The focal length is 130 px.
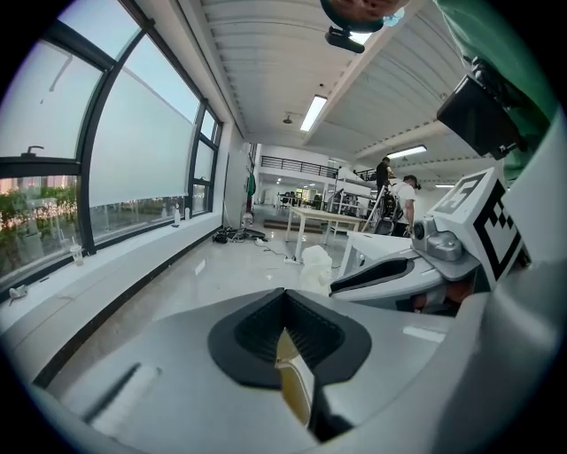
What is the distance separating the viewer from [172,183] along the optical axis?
1603 millimetres

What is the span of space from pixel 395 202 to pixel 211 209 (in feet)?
11.783

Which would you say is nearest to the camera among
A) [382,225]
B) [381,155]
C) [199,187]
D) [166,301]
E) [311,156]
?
[166,301]

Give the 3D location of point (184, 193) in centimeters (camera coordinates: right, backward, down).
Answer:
(-164.1, -194.1, -53.0)

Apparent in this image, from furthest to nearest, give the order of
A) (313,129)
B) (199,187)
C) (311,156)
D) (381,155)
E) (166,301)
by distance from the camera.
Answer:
(311,156) > (381,155) > (313,129) > (199,187) > (166,301)

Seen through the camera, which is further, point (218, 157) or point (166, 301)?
point (218, 157)

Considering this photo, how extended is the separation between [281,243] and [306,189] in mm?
2760

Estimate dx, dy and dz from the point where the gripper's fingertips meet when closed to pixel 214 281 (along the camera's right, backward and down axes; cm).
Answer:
(-71.5, -115.4, 54.1)

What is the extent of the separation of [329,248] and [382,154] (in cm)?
341.6

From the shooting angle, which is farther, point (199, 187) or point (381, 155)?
point (381, 155)

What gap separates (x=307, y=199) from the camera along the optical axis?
4750 mm

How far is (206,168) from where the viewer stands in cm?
252.3

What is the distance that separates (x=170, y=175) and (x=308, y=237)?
3.242 m

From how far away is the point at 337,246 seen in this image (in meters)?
3.019

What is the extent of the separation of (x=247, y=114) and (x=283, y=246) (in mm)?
3258

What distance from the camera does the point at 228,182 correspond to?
2.907 meters

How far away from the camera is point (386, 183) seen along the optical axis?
9.745 ft

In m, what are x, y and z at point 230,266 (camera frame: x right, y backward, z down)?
(-0.653, -1.605, 0.527)

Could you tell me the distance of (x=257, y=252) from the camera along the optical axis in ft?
7.063

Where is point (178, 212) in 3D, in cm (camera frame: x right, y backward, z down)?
(-155.9, -172.2, -19.2)

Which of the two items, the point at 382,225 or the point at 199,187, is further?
the point at 199,187

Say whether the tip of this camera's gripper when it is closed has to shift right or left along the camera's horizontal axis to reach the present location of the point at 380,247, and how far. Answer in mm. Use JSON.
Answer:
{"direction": "right", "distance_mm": 438}

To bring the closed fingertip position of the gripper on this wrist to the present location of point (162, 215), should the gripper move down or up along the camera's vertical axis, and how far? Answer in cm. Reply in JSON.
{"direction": "up", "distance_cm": 19.6}

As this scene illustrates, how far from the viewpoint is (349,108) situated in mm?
1960

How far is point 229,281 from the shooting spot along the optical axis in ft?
4.317

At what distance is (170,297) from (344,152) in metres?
5.210

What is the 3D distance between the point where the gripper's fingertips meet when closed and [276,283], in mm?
1437
